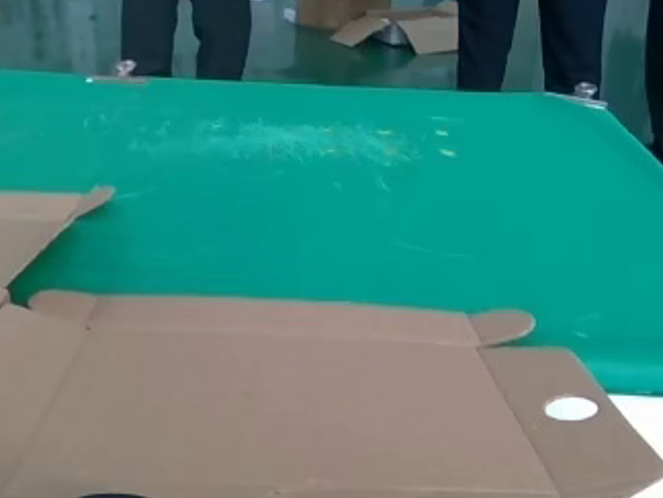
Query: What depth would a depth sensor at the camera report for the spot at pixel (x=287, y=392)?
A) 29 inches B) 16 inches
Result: B
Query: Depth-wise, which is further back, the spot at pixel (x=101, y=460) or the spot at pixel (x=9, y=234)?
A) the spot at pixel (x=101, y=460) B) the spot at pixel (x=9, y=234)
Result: B
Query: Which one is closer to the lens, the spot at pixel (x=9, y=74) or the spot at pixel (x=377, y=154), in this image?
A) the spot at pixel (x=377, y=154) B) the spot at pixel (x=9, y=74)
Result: A
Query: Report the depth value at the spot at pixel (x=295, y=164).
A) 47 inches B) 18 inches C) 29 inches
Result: C
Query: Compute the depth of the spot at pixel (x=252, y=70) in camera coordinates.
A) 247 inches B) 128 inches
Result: B
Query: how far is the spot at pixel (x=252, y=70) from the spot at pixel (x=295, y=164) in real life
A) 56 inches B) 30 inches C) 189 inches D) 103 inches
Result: D
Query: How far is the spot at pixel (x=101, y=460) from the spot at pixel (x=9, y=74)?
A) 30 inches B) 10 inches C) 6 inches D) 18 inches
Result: A
